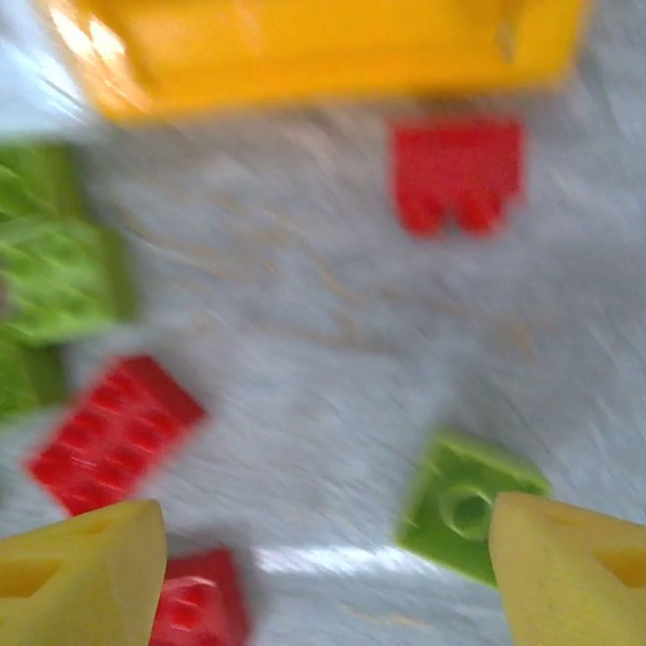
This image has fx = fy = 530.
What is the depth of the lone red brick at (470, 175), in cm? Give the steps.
Actual span: about 3.1 cm
Endpoints: (393, 177), (524, 174)
Span in the image = sqrt((524 - 393)^2 + (177 - 174)^2) = 131 px
Distance from the camera = focal length * actual span / span in the image = 530 * 3.1 / 131 = 12.5 cm
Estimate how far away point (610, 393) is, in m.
0.150
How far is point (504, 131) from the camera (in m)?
0.123
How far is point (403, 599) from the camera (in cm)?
16.2
